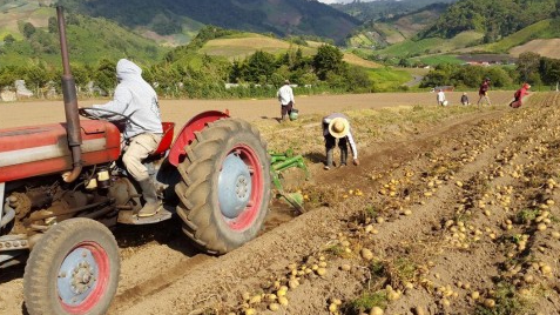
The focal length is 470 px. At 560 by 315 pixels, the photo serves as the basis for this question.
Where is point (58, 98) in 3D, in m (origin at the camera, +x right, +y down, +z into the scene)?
(-25.30, -6.76, 54.17)

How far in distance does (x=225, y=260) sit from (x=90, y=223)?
62.0 inches

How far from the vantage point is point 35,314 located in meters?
3.48

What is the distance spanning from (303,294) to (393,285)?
2.69 ft

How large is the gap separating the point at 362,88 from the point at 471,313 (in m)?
60.2

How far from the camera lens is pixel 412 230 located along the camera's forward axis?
577cm

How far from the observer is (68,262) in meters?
3.75

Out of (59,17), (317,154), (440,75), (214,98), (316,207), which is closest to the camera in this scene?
(59,17)

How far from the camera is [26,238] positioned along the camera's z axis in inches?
154

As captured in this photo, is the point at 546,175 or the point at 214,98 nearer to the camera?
the point at 546,175

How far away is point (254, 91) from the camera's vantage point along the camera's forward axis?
162 feet

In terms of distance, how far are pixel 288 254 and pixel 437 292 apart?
1.63m

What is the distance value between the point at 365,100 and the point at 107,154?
38432mm

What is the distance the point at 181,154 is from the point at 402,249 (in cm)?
258

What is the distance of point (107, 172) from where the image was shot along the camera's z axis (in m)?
4.74

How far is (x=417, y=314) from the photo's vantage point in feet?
12.8

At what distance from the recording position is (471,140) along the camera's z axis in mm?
12800

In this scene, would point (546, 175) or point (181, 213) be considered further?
point (546, 175)

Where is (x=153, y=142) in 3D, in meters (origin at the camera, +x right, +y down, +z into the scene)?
(-1.33, -0.15, 4.97)

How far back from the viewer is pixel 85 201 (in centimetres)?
451

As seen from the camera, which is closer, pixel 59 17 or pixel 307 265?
pixel 59 17

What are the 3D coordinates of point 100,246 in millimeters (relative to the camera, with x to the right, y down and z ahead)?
(-1490, 735, 3943)

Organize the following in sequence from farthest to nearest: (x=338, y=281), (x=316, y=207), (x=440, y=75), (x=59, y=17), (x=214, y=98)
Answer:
(x=440, y=75)
(x=214, y=98)
(x=316, y=207)
(x=338, y=281)
(x=59, y=17)
